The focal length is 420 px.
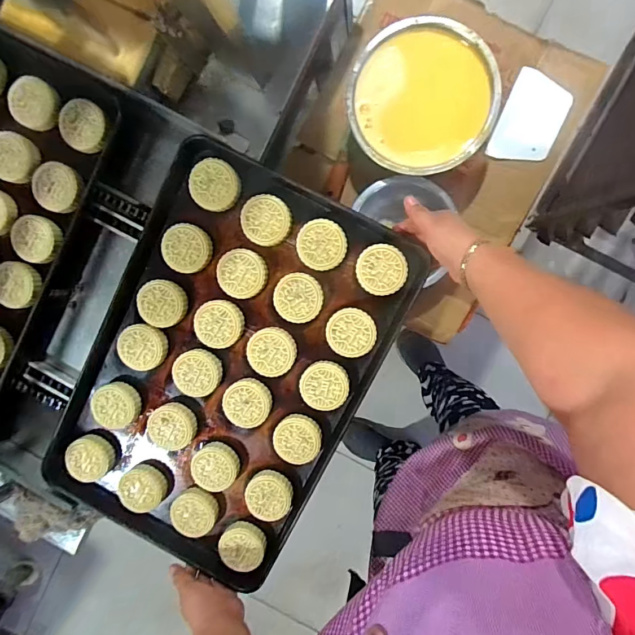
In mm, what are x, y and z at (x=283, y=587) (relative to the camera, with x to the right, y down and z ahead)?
(-97, 768, 1198)

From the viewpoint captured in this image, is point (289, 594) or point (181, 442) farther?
point (289, 594)

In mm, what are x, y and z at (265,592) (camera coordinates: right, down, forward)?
(-145, 774, 1183)

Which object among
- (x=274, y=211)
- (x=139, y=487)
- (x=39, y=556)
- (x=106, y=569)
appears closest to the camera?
(x=274, y=211)

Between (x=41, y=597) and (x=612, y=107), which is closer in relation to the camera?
(x=612, y=107)

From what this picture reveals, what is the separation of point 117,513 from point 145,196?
0.510 metres

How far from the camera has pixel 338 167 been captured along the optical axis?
0.747m

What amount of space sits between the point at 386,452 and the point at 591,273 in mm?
823

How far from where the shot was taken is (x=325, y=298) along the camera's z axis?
62.1cm

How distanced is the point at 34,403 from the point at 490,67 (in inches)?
36.57

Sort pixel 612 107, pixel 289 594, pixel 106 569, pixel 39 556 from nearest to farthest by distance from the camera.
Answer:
pixel 612 107 → pixel 289 594 → pixel 39 556 → pixel 106 569

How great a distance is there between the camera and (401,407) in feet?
4.292

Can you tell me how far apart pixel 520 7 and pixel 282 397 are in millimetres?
1269

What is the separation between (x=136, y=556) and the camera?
1745mm

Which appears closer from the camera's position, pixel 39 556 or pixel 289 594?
pixel 289 594

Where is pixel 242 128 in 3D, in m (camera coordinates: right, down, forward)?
(-0.114, -0.292, 0.644)

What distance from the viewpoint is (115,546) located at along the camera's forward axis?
1.694 meters

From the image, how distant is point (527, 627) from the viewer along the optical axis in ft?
0.684

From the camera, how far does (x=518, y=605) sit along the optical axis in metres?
0.222

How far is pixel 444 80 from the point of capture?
2.142 ft

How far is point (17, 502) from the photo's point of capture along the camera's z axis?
28.29 inches

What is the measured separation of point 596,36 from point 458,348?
899mm

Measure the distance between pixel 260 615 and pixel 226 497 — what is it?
2.459ft
